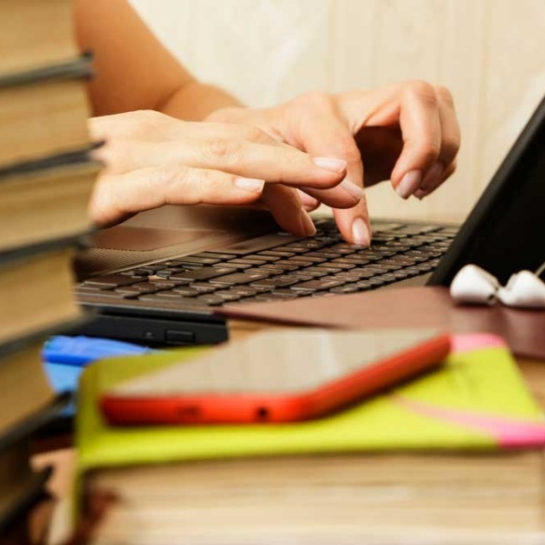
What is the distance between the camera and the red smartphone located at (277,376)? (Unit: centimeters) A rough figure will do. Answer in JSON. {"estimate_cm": 47}
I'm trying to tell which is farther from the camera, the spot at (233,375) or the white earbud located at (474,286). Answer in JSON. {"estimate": "white earbud located at (474,286)"}
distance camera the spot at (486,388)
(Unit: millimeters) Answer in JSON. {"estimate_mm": 482}
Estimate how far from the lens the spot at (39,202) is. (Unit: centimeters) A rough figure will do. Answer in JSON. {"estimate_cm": 47}
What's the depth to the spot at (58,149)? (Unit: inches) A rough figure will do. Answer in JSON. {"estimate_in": 19}
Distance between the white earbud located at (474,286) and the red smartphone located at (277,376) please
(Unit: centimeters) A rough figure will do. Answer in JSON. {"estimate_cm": 14}
